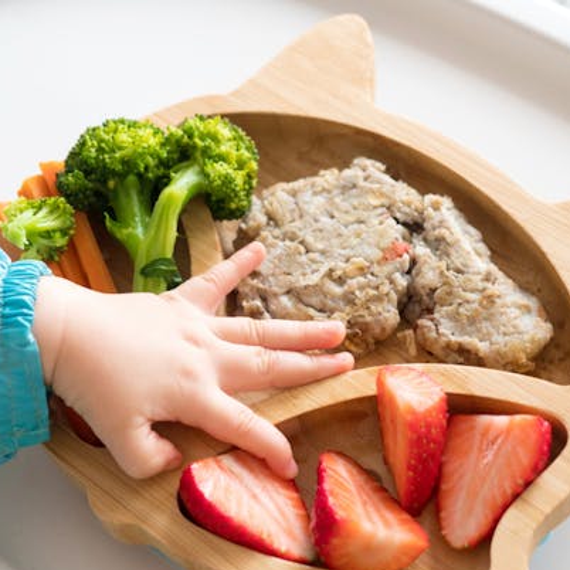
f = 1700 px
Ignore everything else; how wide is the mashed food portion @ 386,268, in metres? 0.052 m.
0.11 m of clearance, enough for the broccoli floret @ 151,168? Yes.
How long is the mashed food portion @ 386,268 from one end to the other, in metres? 0.099 m.
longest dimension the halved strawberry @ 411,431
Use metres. 0.041 m.
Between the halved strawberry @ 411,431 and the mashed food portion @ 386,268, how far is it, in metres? 0.061 m.
